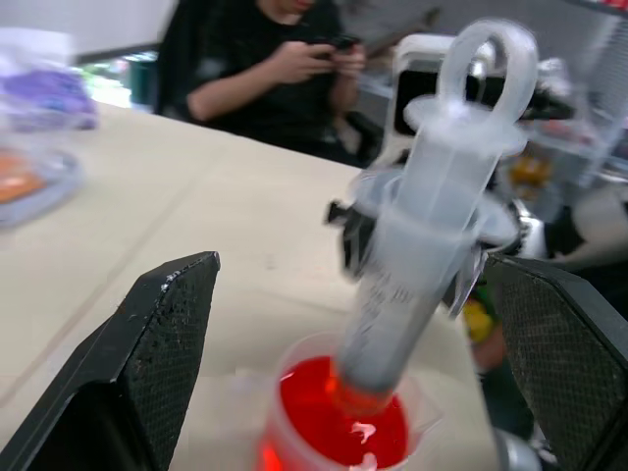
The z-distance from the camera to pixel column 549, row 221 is 15 in.
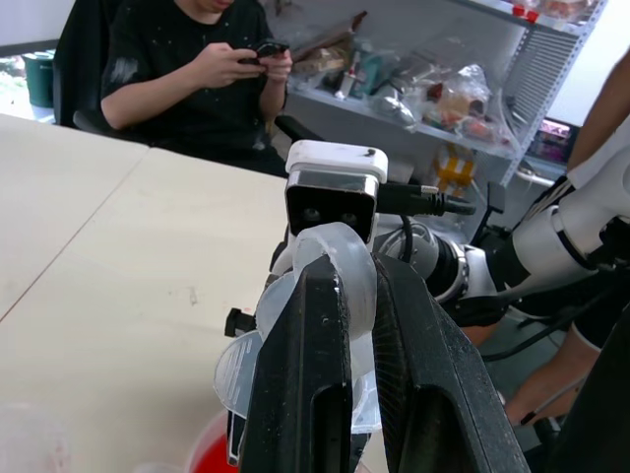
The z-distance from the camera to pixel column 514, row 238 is 13 in.
